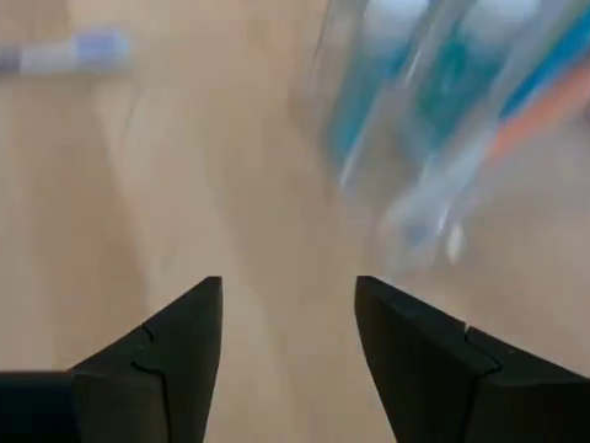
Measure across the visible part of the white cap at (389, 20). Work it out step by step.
Physical size ≈ 2.2 cm
Opposite edges: (364, 20), (418, 20)
Apparent size = 418 − 364 = 54 px
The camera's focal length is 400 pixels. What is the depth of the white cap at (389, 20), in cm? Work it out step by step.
Distance = focal length × physical size ÷ apparent size = 400 × 2.2 ÷ 54 = 16.3 cm
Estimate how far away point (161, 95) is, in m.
0.240
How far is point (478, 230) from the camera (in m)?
0.213
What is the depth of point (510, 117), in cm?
14.8
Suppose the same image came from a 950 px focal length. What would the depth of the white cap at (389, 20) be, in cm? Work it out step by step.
Distance = focal length × physical size ÷ apparent size = 950 × 2.2 ÷ 54 = 38.7 cm
